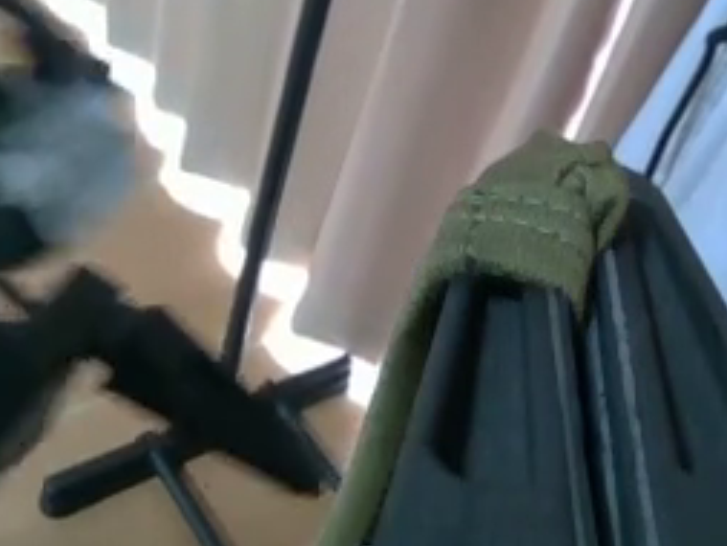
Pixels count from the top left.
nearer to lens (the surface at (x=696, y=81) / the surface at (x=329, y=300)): the surface at (x=696, y=81)
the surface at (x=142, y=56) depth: 1209 millimetres
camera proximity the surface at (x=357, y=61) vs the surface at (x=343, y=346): the surface at (x=357, y=61)
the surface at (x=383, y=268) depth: 987 millimetres
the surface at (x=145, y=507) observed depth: 991 millimetres
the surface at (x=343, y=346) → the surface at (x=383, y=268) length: 150 millimetres
